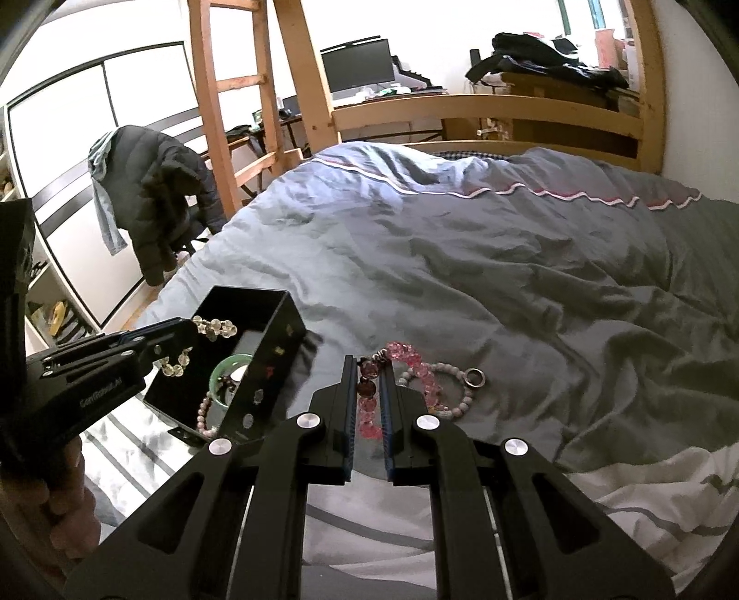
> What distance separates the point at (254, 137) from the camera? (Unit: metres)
1.497
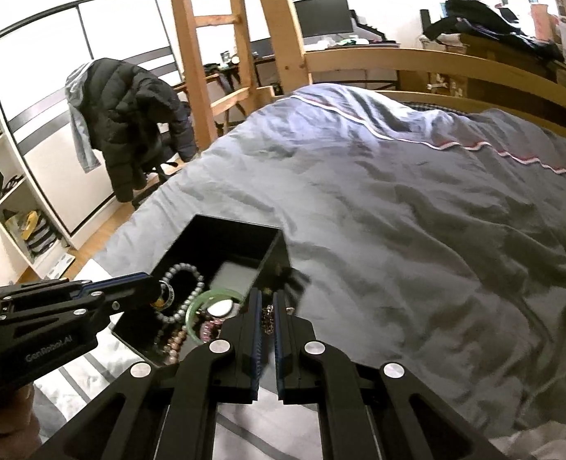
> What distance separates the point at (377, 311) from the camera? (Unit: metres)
0.233
